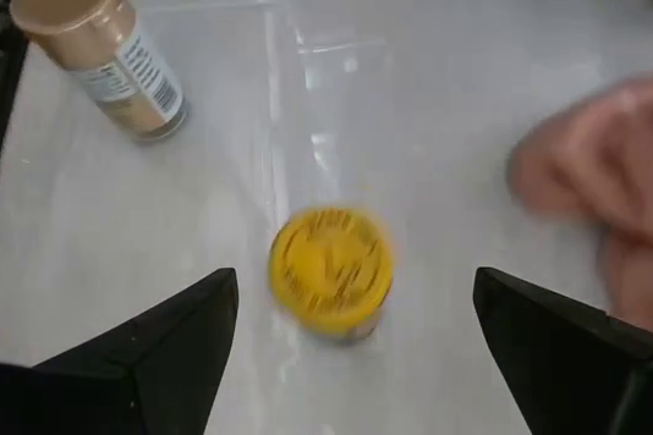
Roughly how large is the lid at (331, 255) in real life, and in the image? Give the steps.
Physical size ≈ 4.9 cm
Opposite edges: (325, 335), (336, 207)
Size in pixels = √((336 − 325)² + (335 − 207)²) = 128 px
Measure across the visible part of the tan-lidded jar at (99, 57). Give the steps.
Physical size ≈ 5.5 cm
Opposite edges: (76, 81), (138, 18)
Size in pixels = √((138 − 76)² + (81 − 18)²) = 88 px
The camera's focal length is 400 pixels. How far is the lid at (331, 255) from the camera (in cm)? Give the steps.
Distance from the camera = focal length × physical size ÷ size in pixels = 400 × 4.9 ÷ 128 = 15.3 cm
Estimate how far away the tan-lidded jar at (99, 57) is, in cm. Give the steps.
Distance from the camera = focal length × physical size ÷ size in pixels = 400 × 5.5 ÷ 88 = 25.0 cm
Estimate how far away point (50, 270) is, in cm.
28.0
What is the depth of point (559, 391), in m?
0.074
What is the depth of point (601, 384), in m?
0.064
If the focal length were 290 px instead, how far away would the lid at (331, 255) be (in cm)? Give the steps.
Distance from the camera = focal length × physical size ÷ size in pixels = 290 × 4.9 ÷ 128 = 11.1 cm
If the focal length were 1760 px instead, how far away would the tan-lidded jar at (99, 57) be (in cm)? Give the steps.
Distance from the camera = focal length × physical size ÷ size in pixels = 1760 × 5.5 ÷ 88 = 110.0 cm
